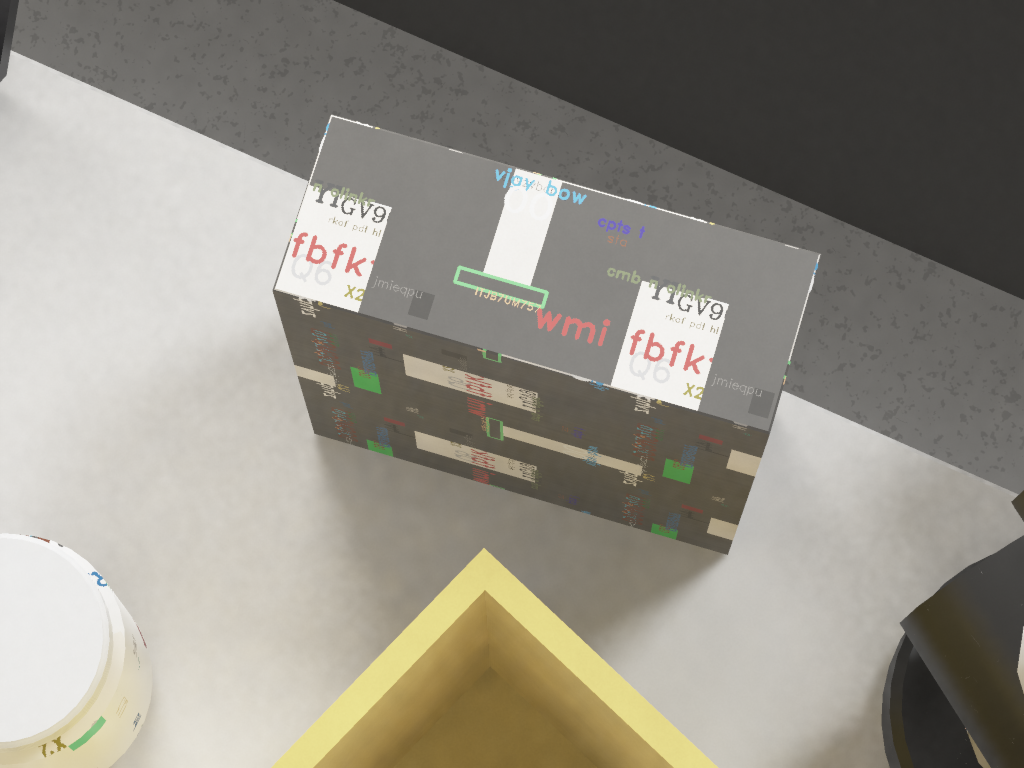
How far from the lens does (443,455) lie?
1.17m

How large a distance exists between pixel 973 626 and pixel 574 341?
0.562 feet

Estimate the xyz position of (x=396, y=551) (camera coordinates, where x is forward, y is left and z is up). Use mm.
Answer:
(1187, 45, -65)

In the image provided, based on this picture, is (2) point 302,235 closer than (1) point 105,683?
Yes

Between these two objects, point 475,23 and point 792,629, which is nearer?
point 792,629

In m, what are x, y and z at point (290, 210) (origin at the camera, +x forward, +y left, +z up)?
(1.220, 0.088, 0.069)

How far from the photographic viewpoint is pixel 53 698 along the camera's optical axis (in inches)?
41.90

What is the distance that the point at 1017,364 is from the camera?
6.058 feet

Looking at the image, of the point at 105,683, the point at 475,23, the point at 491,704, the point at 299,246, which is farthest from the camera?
the point at 475,23

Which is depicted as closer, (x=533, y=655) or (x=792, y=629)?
(x=533, y=655)

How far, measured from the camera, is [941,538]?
1.19m

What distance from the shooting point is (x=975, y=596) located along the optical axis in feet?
3.39

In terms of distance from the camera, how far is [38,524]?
1190 mm

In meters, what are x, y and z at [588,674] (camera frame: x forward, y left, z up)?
(1.004, -0.025, -0.095)

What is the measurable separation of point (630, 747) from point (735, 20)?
0.68 meters

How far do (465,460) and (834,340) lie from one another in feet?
2.37

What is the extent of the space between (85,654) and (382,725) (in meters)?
0.11

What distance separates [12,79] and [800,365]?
0.73 m

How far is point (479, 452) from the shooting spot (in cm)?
114.0

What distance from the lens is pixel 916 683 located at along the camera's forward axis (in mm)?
1139

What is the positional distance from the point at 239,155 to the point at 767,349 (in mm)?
313

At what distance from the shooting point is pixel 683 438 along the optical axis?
1024 millimetres

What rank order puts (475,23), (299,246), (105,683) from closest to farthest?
(299,246) → (105,683) → (475,23)
